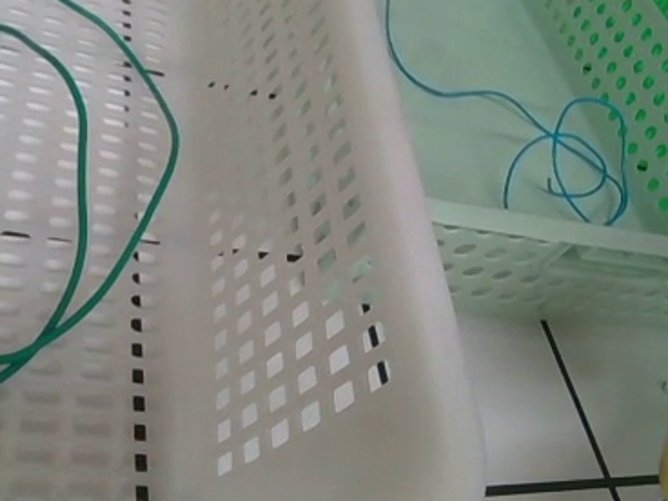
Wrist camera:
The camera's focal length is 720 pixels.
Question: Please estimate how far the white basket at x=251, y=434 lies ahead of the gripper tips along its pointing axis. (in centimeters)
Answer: 8.9 cm

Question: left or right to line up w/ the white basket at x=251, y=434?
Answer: left

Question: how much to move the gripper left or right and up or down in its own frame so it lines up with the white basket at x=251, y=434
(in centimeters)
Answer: 1.7 cm to the left; 9.2 cm down

